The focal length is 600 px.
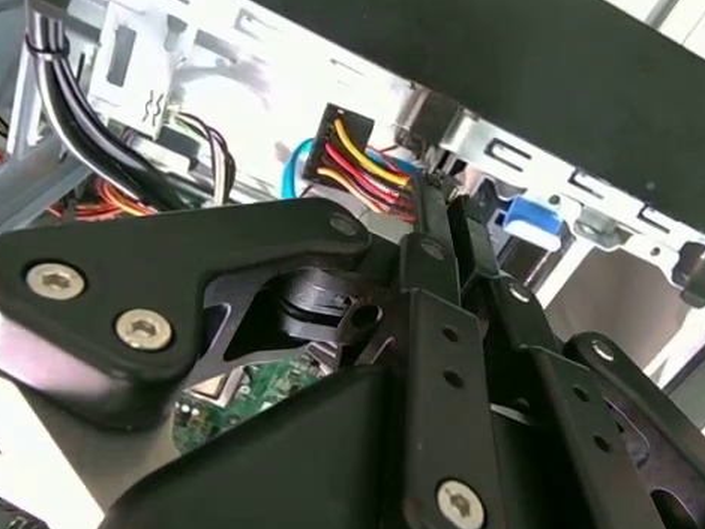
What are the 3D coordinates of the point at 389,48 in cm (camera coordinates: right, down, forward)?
(0.9, -5.0, 13.7)

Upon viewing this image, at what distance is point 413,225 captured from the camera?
136 mm

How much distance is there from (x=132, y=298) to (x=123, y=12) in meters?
0.218

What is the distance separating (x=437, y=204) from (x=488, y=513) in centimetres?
9.1

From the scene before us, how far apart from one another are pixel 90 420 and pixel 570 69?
0.121 m

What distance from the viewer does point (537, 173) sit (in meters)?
0.152

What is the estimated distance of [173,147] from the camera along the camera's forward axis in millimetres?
339

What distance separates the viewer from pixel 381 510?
0.218 feet

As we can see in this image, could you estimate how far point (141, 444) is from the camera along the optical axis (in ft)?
0.234

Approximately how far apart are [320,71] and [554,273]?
0.096 metres

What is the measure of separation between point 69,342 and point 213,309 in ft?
0.105

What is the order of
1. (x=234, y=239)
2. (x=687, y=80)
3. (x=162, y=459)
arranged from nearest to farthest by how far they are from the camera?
(x=162, y=459) → (x=234, y=239) → (x=687, y=80)

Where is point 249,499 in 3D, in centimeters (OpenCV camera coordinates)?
(-1.1, 2.4, 6.3)

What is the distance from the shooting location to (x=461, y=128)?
14.9 centimetres

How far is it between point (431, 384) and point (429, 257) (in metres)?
0.043

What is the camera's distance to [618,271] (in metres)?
0.262

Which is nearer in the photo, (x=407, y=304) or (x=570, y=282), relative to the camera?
(x=407, y=304)

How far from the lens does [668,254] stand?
0.170 metres

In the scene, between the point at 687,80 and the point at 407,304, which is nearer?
the point at 407,304

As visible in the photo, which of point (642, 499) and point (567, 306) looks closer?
point (642, 499)

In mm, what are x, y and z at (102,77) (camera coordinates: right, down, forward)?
(-110, -83, 267)

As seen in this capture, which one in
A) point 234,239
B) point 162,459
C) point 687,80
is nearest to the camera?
point 162,459

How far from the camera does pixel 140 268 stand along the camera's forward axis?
0.267 feet
